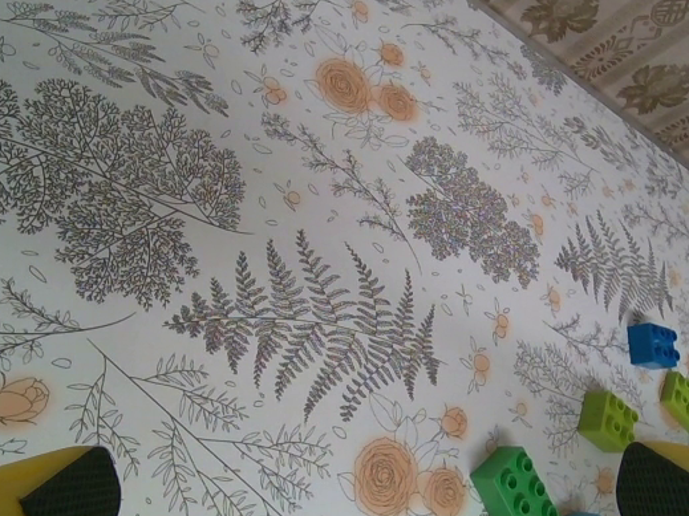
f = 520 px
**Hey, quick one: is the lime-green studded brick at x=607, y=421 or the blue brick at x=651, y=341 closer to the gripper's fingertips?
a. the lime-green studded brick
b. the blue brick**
a

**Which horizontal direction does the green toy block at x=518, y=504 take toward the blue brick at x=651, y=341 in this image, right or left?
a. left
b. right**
b

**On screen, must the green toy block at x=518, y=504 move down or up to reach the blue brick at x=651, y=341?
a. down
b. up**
b

